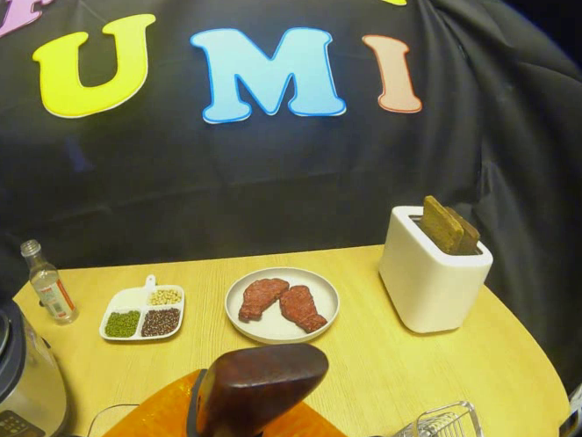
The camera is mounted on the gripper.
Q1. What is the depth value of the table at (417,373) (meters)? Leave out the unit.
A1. 0.327

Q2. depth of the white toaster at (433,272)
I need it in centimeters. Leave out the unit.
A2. 36.3

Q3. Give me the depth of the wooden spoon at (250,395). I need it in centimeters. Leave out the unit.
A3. 5.5

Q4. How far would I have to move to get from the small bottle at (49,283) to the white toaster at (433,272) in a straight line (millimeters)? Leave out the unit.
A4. 627

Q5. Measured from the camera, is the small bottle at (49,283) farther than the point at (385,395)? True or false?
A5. True.

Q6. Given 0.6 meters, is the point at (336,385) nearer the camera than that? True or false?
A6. True.

